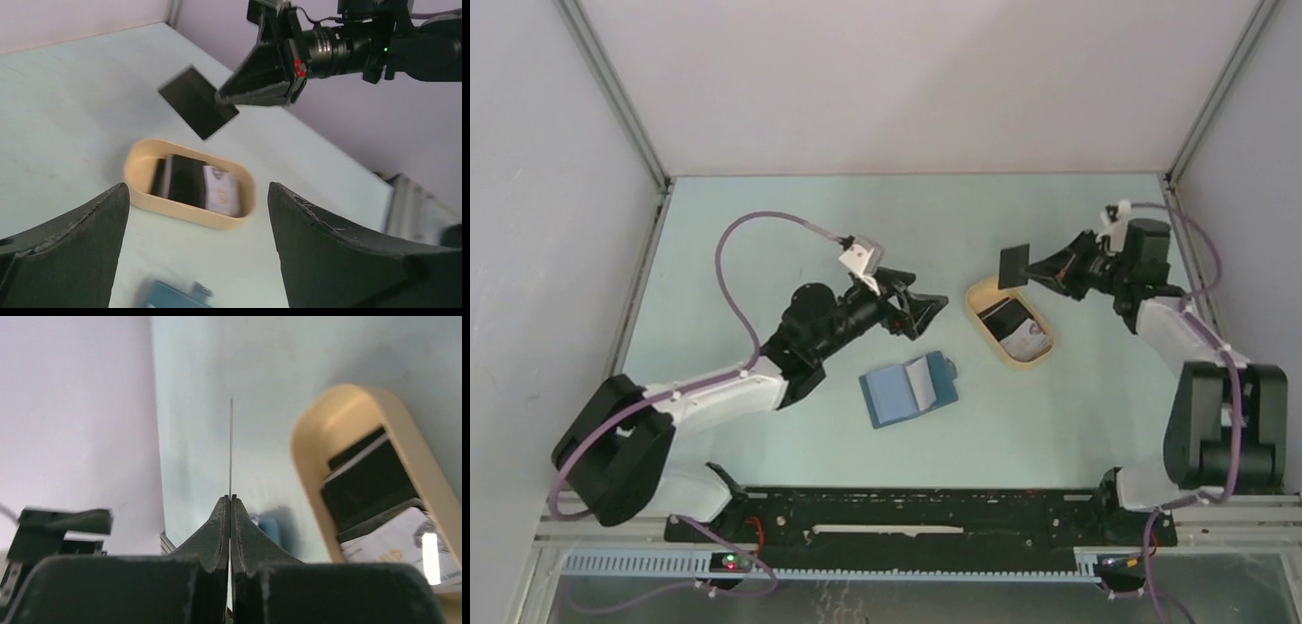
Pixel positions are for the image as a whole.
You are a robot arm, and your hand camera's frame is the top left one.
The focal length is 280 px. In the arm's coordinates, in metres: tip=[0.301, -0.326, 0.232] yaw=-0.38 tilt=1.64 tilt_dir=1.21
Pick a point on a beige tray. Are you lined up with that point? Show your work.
Beige tray: pixel (139, 161)
Where the gripper would land if lowered straight down: (136, 305)
Error right in the image ≈ -0.027 m
Error up in the image ≈ 0.188 m
Image right, in the arm's axes = (cos(yaw), sin(yaw)) = (cos(-0.38), sin(-0.38)) = (0.929, -0.371)
Image up, in the arm's axes = (-sin(yaw), cos(yaw)) = (0.371, 0.929)
Move = error right · image right + error up · image up = -0.027 · (0.929, -0.371) + 0.188 · (0.371, 0.929) = (0.045, 0.185) m
Goal = tip + move = (0.301, -0.326) + (0.045, 0.185) = (0.346, -0.141) m
Distance to move = √(0.045² + 0.185²) = 0.190 m
Lined up (within 0.02 m)? 0.190 ≥ 0.02, so no
